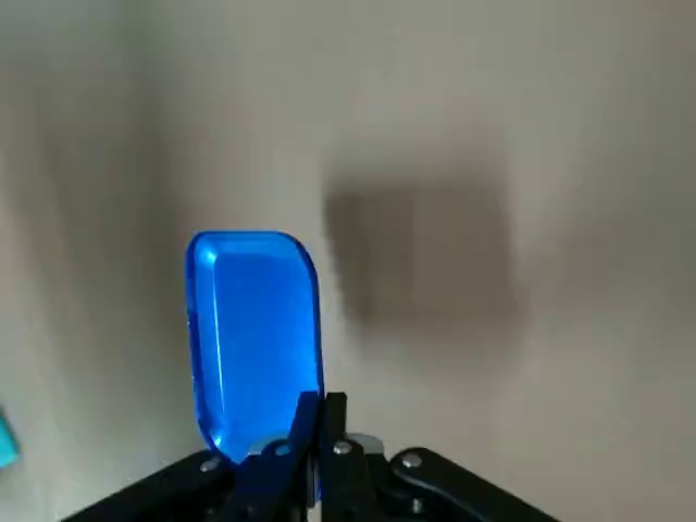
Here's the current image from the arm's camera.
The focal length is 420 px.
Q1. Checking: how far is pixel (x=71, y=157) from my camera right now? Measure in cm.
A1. 35.5

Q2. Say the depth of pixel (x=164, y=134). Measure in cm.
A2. 28.0

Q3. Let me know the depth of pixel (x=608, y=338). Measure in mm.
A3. 165

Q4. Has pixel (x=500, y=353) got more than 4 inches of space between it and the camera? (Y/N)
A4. Y

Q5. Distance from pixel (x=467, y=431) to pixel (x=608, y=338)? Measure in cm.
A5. 8.3

